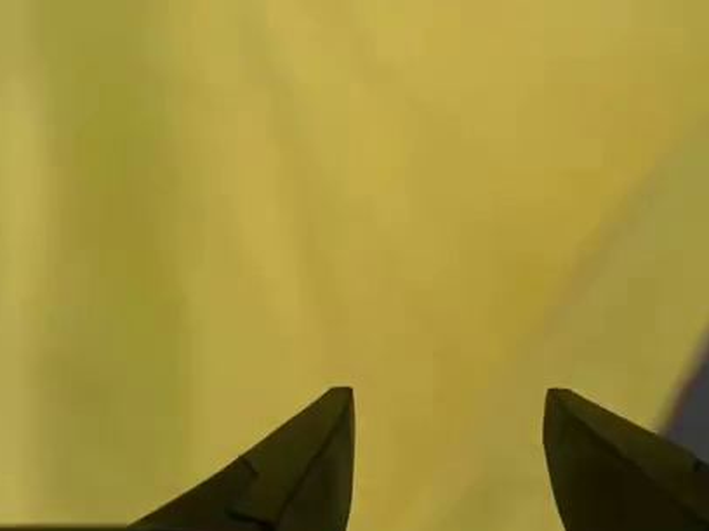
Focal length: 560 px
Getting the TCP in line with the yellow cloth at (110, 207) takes 4 inches left and 1 inch up.
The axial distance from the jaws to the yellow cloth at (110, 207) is 3 inches.
